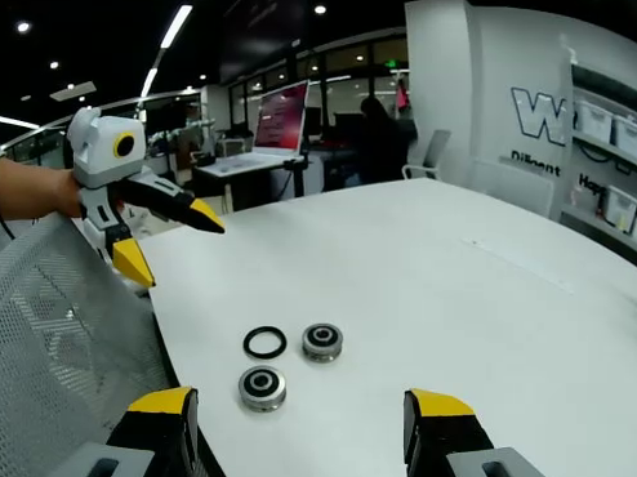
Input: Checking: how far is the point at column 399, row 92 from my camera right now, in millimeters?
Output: Approximately 2219 mm.
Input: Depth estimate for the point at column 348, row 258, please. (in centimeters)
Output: Close to 44.4 cm.
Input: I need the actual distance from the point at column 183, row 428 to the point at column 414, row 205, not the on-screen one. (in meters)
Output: About 0.739 m, straight-line.
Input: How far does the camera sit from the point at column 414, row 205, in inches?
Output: Maybe 28.3 in.
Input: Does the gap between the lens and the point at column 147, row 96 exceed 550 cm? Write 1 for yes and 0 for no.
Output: 0
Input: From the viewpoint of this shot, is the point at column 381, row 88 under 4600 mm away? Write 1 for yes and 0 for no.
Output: 1
